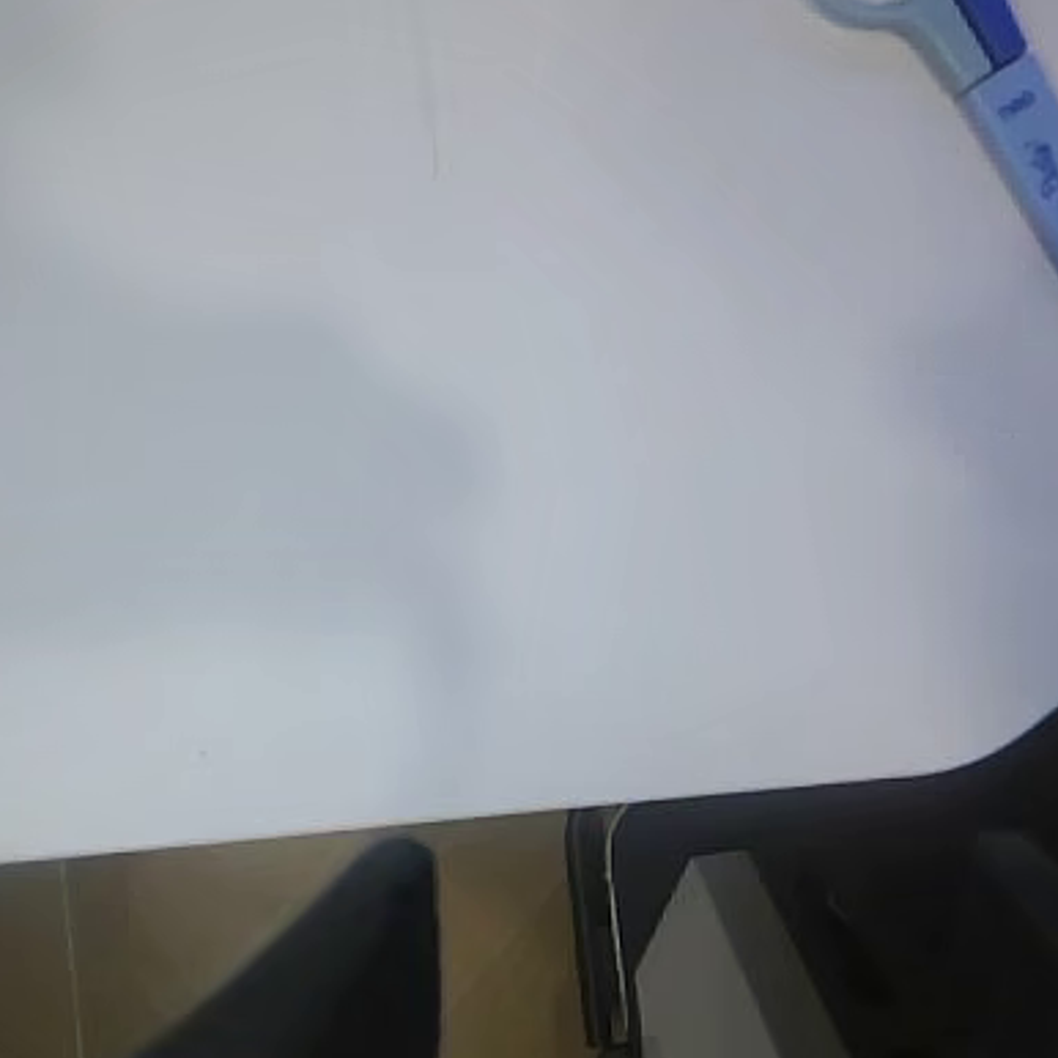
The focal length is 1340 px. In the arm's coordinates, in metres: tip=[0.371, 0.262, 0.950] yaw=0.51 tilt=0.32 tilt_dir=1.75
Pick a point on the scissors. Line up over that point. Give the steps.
Scissors: at (949, 9)
Where the gripper would land: (599, 664)
Offset right in the picture ~ 0.076 m
Offset up in the picture ~ 0.144 m
Picture right, in the arm's axes = (cos(yaw), sin(yaw)) = (cos(0.51), sin(0.51)) = (0.873, 0.488)
Picture up, in the arm's axes = (-sin(yaw), cos(yaw)) = (-0.488, 0.873)
Move = offset right * picture right + offset up * picture up = 0.076 * (0.873, 0.488) + 0.144 * (-0.488, 0.873) = (-0.004, 0.163) m
Target = tip + move = (0.371, 0.262) + (-0.004, 0.163) = (0.367, 0.425) m
Length of the move = sqrt((-0.004)**2 + 0.163**2) = 0.163 m
Lined up to begin with (within 0.02 m)? 0.163 >= 0.02, so no
